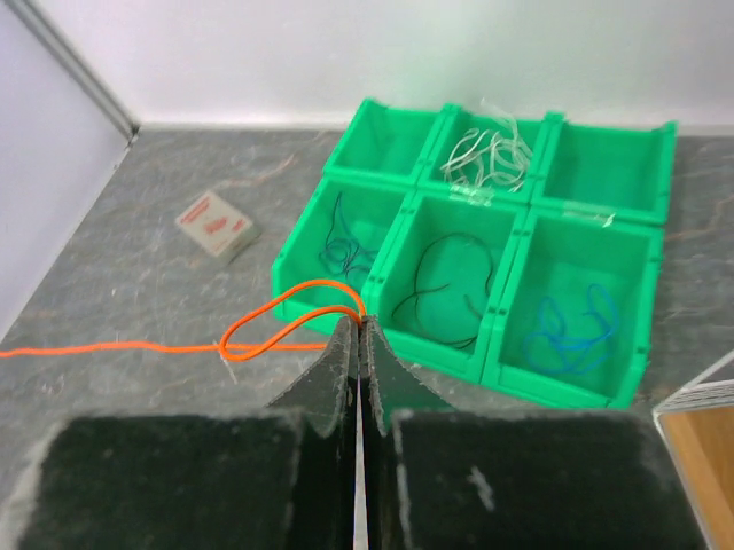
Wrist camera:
**distance from the point at x=627, y=267 to the point at x=33, y=350? I need it in centimeters. Roughly is fine.**
~76 cm

**Depth to the point at x=61, y=104, please. I need it in centimeters. Roughly is fine.**
~76 cm

**I want to know how far the point at x=33, y=350 is from the camera. I need it in centimeters. Roughly is fine.**
~62 cm

**Is the point at x=629, y=79 nearer the camera than the point at x=664, y=143, or is it the reverse?**
the point at x=664, y=143

**What's the length of the vector from the point at x=61, y=104 to the point at x=629, y=79? I need it in centimeters. Roughly is fine.**
~88 cm

**what is distance of the point at x=608, y=356 to the camera
I need it in centimeters. Roughly is fine.**
~43 cm

**How far is it from the point at x=608, y=356 over to the point at x=438, y=67? I need it in centimeters. Roughly is fine.**
~42 cm

